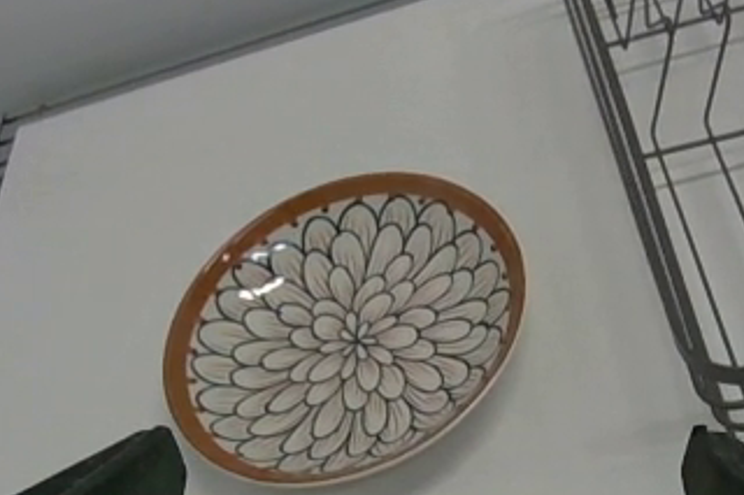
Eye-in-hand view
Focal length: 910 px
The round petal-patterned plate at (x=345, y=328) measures 20.1cm across.
